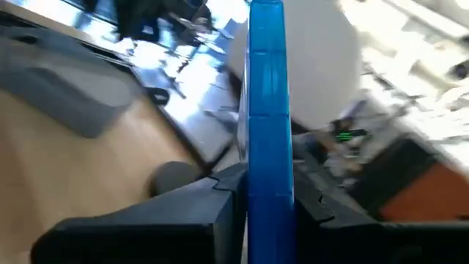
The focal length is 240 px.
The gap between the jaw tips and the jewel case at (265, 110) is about 0.040 meters.
